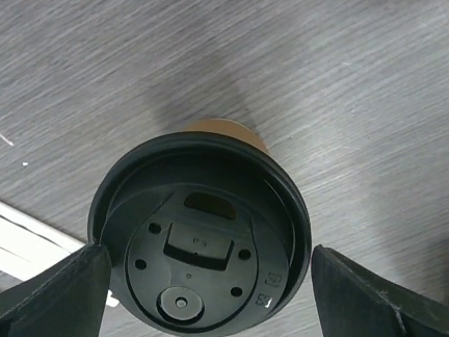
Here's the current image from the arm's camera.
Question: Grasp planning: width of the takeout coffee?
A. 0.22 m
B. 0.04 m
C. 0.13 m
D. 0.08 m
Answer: D

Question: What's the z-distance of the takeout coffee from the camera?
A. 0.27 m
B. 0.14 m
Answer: B

